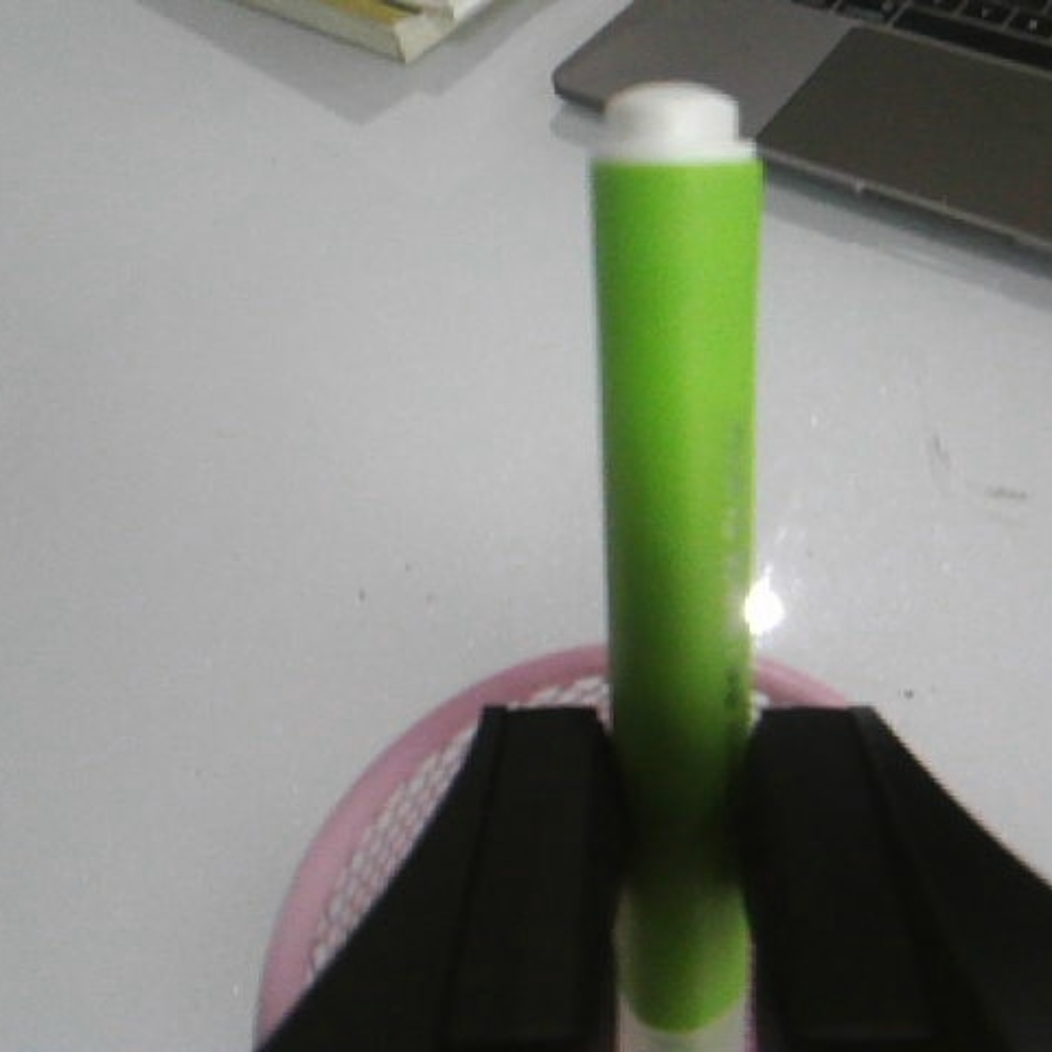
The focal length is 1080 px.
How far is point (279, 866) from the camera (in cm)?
23.6
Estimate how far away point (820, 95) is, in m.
0.385
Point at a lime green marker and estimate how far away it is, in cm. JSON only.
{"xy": [676, 180], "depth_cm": 8.2}
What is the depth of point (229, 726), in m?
0.256
